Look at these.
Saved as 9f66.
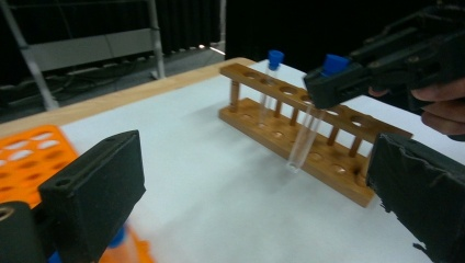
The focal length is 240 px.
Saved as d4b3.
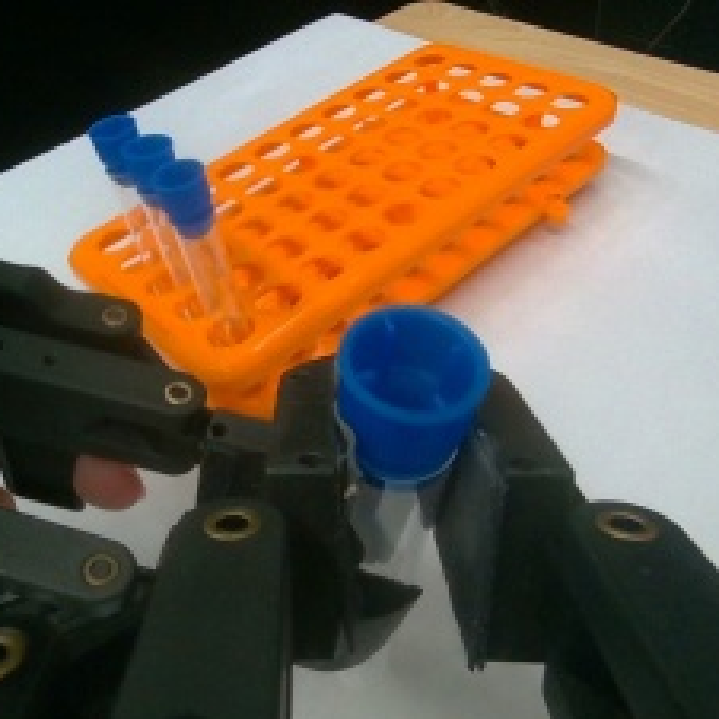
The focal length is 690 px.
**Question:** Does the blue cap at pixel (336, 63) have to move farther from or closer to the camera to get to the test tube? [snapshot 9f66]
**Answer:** farther

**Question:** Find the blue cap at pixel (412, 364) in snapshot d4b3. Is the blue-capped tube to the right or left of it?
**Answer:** left

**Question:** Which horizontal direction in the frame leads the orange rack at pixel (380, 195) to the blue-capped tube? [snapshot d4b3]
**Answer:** left

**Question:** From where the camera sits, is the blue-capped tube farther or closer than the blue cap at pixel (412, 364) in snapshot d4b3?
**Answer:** farther

